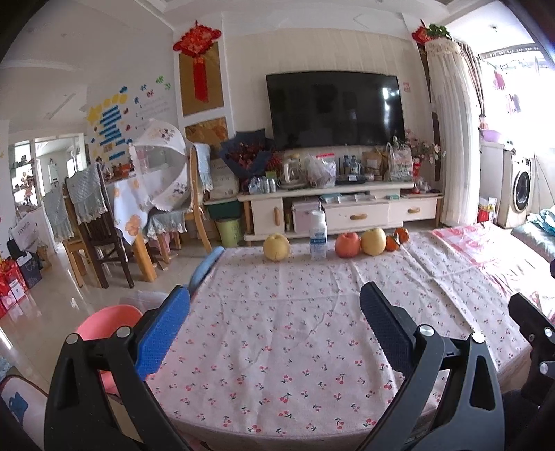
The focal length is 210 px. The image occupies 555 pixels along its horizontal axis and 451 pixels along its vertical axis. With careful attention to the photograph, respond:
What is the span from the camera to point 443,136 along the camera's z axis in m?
1.34

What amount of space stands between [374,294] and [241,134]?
1.83 meters

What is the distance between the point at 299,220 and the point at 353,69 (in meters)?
1.48

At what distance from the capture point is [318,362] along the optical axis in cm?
28.5

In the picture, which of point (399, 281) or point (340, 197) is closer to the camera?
point (399, 281)

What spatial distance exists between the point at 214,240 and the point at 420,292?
176.5cm

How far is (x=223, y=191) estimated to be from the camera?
1.74 metres

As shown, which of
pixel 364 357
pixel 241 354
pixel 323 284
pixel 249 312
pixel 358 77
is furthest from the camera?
pixel 358 77

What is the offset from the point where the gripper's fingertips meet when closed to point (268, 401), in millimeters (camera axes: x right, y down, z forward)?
(-8, 213, 96)

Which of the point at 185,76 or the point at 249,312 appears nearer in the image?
the point at 249,312

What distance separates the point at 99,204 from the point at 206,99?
1.29 meters

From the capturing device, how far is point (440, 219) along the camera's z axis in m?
1.55

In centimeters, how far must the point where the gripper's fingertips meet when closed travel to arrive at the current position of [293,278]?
41.2

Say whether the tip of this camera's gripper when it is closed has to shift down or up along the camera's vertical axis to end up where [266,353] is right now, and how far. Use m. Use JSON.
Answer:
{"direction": "down", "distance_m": 0.182}

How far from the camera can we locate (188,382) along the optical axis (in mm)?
257

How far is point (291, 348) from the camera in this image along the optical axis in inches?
12.62

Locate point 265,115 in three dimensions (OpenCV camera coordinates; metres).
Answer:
(-0.078, -0.958, 1.651)

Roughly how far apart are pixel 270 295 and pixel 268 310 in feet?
0.16

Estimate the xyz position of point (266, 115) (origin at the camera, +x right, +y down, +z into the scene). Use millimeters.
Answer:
(-69, -955, 1652)

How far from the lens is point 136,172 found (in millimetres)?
1133

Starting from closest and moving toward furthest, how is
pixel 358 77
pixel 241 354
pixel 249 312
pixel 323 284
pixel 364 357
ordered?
1. pixel 364 357
2. pixel 241 354
3. pixel 249 312
4. pixel 323 284
5. pixel 358 77

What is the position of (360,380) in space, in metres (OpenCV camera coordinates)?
(0.128, 0.228, 0.235)

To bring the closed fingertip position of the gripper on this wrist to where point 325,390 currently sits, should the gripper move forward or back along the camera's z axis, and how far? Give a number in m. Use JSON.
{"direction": "forward", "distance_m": 0.101}

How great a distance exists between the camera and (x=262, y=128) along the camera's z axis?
1687mm

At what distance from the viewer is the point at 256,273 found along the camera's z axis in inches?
22.47

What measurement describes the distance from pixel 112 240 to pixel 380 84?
8.243ft

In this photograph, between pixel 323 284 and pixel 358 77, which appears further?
pixel 358 77
